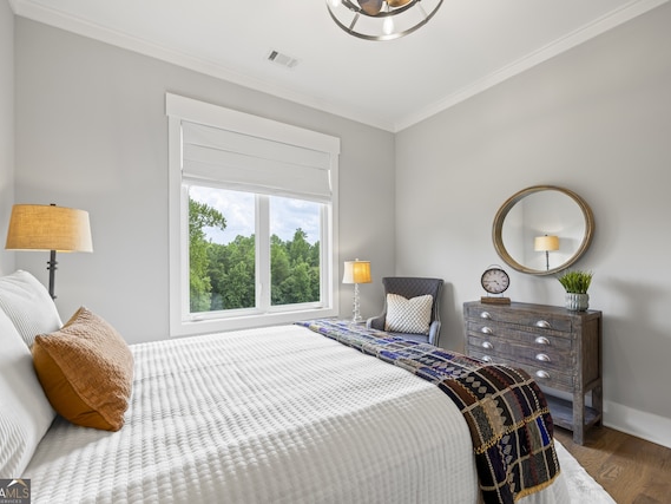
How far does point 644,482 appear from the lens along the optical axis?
177cm

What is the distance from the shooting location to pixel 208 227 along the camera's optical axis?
2952mm

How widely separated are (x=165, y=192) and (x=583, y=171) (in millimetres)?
3260

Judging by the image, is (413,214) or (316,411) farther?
(413,214)

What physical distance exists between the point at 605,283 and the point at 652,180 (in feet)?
2.44

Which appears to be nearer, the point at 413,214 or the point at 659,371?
the point at 659,371

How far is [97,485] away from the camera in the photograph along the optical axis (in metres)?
0.69

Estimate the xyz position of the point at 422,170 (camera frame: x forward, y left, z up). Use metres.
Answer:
(3.74, -1.00, 0.93)

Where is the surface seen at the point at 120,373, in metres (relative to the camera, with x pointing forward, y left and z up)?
(1.05, 0.69, -0.39)

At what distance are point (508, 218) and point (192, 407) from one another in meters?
2.88

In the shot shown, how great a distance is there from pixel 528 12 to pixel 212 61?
2442 millimetres

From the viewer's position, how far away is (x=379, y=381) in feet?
4.17

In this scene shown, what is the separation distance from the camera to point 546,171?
8.83 ft

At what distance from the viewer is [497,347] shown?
2540mm

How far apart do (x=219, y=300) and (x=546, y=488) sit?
2.60 meters

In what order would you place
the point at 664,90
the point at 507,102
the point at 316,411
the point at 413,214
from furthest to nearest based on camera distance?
the point at 413,214 > the point at 507,102 > the point at 664,90 > the point at 316,411

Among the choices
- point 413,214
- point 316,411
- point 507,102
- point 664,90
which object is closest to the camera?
point 316,411

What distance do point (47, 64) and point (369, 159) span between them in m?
2.91

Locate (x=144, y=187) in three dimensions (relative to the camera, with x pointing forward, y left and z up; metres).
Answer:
(2.55, 1.50, 0.51)

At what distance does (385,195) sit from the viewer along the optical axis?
4.00 meters

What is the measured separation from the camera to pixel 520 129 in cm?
286

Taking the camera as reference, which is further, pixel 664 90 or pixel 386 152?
pixel 386 152

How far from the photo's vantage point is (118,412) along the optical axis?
3.10ft
